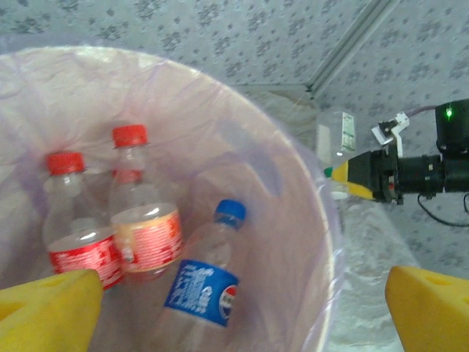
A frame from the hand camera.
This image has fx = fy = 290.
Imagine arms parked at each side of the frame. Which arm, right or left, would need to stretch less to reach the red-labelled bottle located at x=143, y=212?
left
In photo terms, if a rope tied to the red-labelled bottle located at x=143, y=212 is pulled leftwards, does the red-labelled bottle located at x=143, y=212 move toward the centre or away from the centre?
away from the centre
